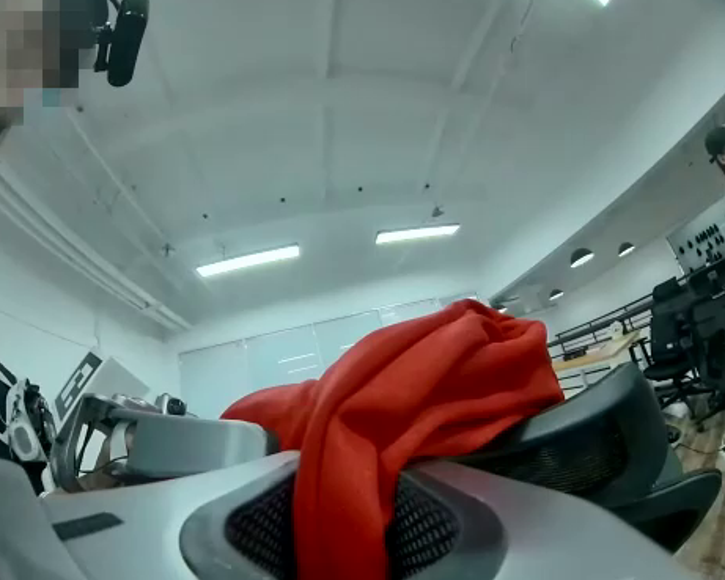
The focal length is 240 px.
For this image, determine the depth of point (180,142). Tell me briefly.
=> About 1.98 m.
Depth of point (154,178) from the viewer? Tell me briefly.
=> Maybe 2.14 m.
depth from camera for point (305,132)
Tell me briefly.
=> Somewhere near 2.48 m.
